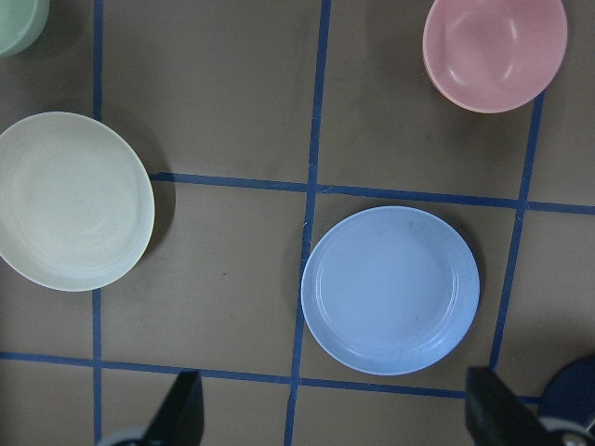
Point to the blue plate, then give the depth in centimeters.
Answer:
(390, 290), 51.1 centimeters

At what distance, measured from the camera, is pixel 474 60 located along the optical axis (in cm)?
45.5

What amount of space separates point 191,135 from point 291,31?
15.8 centimetres

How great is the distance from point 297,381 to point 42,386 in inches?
12.87

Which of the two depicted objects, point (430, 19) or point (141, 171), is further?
point (141, 171)

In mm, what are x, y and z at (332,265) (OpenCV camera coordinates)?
(38, 49, 503)

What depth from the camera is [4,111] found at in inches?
19.25

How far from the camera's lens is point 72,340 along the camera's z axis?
1.761 ft

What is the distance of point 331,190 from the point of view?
1.626ft

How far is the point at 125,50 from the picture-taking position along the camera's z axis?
473 millimetres

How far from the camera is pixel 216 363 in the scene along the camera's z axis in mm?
537

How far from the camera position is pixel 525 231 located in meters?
0.497

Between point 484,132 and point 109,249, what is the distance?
447 millimetres

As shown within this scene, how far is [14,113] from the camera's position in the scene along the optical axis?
0.489 m

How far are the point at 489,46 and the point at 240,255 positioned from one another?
354 millimetres

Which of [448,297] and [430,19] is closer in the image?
[430,19]

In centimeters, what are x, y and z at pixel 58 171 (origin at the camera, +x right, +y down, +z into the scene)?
(-27.4, -5.9, 49.1)

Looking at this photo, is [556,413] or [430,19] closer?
[430,19]
